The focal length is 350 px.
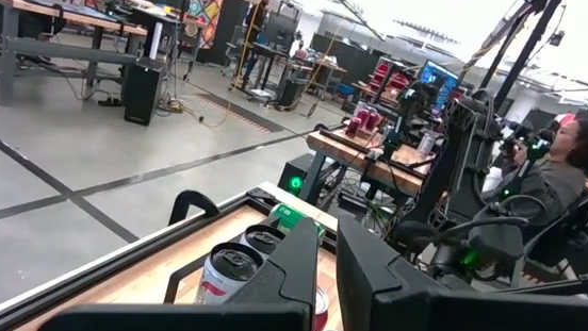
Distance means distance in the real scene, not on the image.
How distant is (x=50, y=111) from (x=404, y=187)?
312.8cm

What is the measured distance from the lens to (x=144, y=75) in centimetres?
341.3

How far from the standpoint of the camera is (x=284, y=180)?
245.3cm

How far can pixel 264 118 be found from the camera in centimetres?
528.8

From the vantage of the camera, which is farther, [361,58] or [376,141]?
[361,58]

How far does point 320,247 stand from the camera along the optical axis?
80.8 centimetres

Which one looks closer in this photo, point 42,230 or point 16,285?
point 16,285

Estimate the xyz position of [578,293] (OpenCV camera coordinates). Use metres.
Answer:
(0.522, 0.234, 0.629)

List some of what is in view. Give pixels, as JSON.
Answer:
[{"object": "person", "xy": [573, 167]}]

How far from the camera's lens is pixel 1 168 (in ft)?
6.81

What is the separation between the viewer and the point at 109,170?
8.223 feet

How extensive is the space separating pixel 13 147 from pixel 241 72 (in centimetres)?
402.2

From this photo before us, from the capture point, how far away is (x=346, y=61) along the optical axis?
17.963ft

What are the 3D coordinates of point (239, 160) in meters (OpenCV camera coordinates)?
(-0.569, -0.054, 3.563)

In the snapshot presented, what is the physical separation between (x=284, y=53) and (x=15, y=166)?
13.824 ft

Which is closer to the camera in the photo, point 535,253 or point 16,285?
point 16,285

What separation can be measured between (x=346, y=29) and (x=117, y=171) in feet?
13.48

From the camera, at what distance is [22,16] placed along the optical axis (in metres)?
2.89
